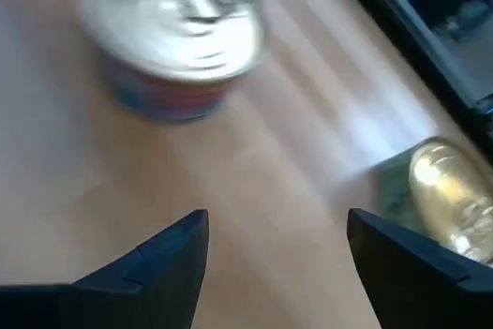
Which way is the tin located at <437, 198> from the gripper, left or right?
right

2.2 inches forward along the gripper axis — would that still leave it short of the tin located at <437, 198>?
yes

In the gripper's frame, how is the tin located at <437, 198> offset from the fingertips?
right 4.1 inches, down 1.1 inches, forward 3.0 inches

